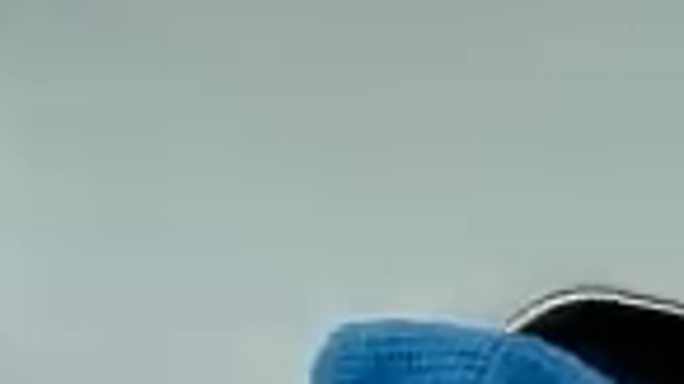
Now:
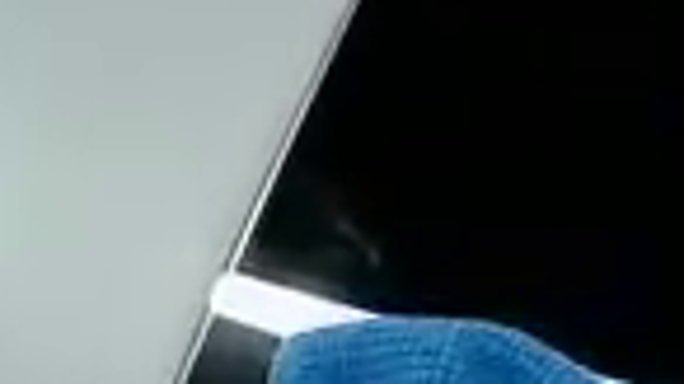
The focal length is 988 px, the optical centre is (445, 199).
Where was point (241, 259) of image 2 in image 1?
out of view
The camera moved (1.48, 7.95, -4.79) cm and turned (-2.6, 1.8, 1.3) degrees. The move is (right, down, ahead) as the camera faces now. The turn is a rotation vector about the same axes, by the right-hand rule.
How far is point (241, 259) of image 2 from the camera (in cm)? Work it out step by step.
In image 1: out of view, so can't triangulate
Depth by eye ≈ 18.2 cm
